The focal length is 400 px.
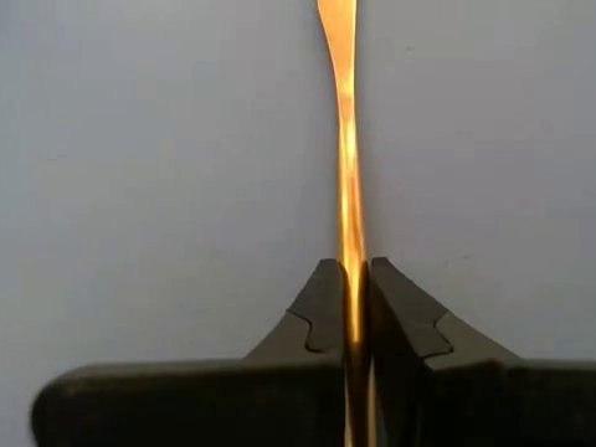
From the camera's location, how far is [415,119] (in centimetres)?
13.1

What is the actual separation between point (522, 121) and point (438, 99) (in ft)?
0.09

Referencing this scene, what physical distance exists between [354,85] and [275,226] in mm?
59

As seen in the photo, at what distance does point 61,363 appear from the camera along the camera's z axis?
0.11 m

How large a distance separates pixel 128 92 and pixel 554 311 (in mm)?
157

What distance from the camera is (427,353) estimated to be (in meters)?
0.06

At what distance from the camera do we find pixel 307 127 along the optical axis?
0.444 feet

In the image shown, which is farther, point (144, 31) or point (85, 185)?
point (144, 31)

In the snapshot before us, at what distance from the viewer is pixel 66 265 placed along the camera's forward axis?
0.415 feet

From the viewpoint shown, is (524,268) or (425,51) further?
(425,51)

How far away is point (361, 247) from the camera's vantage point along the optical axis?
0.376ft

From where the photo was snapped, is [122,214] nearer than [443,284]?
No

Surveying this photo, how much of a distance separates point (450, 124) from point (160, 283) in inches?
4.03

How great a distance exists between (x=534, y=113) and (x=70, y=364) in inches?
6.22

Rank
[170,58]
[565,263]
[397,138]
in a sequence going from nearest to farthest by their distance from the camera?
[565,263] → [397,138] → [170,58]

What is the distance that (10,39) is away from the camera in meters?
0.17

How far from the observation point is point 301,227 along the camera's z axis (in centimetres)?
12.1

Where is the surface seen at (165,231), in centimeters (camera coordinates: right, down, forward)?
(-4.1, 0.2, 12.7)

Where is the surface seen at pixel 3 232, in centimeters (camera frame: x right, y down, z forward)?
(-9.6, 0.3, 13.5)

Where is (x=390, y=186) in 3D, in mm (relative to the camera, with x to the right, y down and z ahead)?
(28, -11, 122)

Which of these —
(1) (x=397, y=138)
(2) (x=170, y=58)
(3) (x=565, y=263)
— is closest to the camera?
(3) (x=565, y=263)

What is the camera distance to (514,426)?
0.04 m
